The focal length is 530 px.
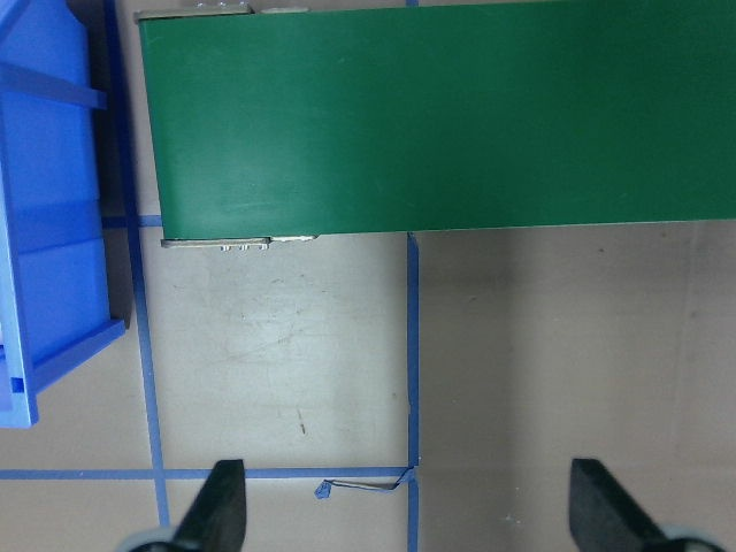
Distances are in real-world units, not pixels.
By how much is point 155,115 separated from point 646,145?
0.34m

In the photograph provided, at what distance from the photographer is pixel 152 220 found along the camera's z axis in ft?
1.49

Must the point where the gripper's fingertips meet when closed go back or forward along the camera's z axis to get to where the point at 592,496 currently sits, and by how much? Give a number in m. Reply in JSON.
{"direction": "back", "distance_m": 0.030}

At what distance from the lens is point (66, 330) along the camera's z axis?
1.306ft

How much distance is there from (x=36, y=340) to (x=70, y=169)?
0.13 m

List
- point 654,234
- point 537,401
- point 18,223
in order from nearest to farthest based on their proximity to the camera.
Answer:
point 18,223, point 654,234, point 537,401

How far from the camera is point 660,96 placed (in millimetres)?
367

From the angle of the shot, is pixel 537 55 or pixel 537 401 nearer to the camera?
pixel 537 55

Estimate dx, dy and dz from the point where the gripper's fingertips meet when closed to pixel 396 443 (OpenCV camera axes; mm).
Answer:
(11, 95, 333)

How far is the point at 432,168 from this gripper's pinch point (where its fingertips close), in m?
0.26

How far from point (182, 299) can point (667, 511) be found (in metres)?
0.49

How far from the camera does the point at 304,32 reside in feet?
1.18

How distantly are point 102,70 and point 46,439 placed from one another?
0.34 metres

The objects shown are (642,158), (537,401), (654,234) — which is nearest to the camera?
(642,158)

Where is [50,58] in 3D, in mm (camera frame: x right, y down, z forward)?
(-223, -153, 368)

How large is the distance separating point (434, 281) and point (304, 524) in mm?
267

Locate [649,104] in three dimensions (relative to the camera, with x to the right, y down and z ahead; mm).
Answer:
(192, -120, 368)

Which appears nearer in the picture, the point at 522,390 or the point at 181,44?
the point at 181,44

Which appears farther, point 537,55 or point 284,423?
point 284,423

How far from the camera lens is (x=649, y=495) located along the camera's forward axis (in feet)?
1.65

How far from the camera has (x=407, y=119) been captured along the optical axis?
0.37 metres

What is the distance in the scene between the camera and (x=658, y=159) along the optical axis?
0.37 meters

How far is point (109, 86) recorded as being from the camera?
1.422ft

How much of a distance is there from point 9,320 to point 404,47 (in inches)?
12.16

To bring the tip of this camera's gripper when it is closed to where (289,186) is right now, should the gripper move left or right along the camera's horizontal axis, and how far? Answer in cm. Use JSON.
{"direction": "left", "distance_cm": 7.1}

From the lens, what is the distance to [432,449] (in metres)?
0.49

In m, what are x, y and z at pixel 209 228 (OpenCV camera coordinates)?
(-0.117, -0.036, 0.386)
